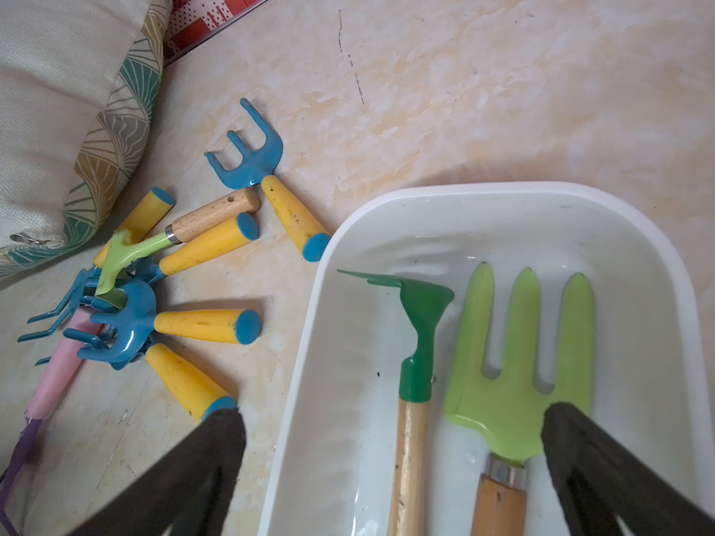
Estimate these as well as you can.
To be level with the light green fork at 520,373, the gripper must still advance 71 mm.
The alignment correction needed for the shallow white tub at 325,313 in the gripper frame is 37 mm left and 24 mm down.
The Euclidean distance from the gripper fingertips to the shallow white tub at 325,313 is 96 mm.
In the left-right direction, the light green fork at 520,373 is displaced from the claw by 72 mm right.
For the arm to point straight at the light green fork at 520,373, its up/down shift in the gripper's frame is 51 mm down.
